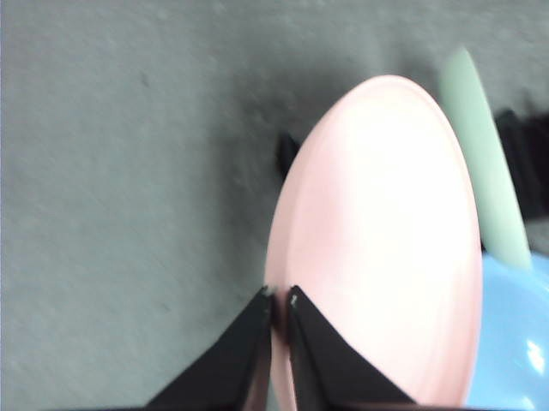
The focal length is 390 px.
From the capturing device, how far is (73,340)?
0.376 m

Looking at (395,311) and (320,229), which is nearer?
(320,229)

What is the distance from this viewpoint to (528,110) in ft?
1.498

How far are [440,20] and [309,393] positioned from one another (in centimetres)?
50.5

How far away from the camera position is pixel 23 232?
393 millimetres

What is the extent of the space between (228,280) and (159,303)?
0.234 feet

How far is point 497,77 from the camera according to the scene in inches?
18.21

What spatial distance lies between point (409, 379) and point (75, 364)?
1.032 ft

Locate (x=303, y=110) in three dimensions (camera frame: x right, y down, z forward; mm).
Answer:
(25, -109, 439)

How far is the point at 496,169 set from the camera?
0.265m

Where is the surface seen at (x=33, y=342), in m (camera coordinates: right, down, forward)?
(-0.236, 0.130, 0.373)

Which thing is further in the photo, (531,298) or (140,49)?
(140,49)

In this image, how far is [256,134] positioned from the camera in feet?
1.409

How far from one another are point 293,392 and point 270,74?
1.287 ft

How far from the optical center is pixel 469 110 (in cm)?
27.6

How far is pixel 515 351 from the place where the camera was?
392 mm

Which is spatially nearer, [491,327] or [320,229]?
[320,229]
